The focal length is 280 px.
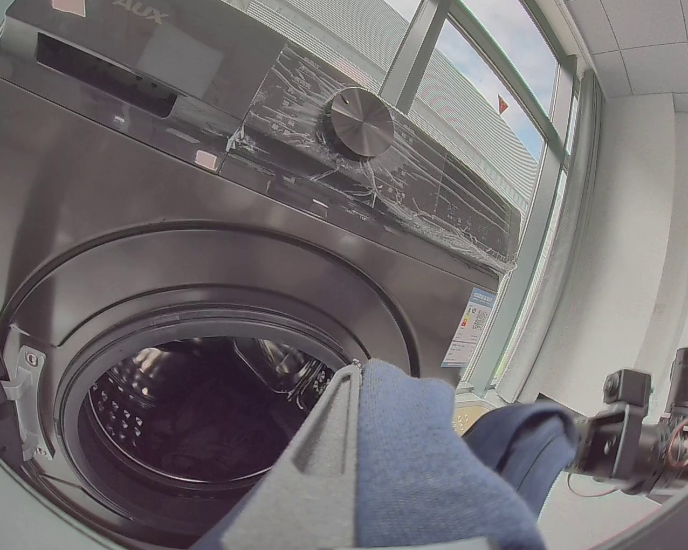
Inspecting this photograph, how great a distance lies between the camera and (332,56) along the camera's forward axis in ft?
2.841

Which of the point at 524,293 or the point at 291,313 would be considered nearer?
the point at 291,313

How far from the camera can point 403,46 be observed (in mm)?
935

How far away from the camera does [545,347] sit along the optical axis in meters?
1.793

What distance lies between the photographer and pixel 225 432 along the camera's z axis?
1.316 ft

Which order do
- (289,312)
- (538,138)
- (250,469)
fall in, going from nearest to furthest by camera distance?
(289,312)
(250,469)
(538,138)

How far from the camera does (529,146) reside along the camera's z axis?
157.8cm

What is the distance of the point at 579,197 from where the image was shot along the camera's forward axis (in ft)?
5.401

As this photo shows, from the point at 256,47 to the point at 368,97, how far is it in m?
0.092

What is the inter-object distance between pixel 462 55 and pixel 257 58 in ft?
4.916

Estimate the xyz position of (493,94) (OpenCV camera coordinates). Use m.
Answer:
(0.867, -1.013, 1.264)

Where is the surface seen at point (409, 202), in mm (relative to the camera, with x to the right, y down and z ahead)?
(58, -63, 237)

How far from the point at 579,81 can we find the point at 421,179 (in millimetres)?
2913

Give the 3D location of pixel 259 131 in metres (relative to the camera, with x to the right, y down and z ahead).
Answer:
(-0.058, -0.094, 0.166)

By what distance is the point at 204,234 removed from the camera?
0.607ft

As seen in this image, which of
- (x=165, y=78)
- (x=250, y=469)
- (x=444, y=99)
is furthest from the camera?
(x=444, y=99)

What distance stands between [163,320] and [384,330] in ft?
0.654

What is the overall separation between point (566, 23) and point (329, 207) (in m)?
2.595

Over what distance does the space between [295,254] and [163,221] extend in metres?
0.099

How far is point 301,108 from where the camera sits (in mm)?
176

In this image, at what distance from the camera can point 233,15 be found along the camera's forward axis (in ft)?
0.449

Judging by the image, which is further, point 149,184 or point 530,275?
point 530,275
